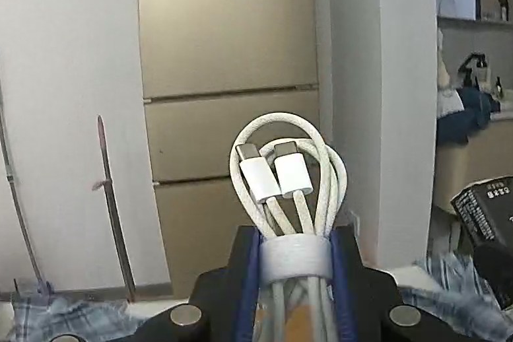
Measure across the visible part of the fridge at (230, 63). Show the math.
Physical size ≈ 51.1 cm
Edge pixels: (142, 68), (316, 60)
Size in the image = sqrt((316 - 142)^2 + (68 - 60)^2) = 174 px
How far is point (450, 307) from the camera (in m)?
0.440
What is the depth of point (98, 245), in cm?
161.3
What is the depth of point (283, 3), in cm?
115.1
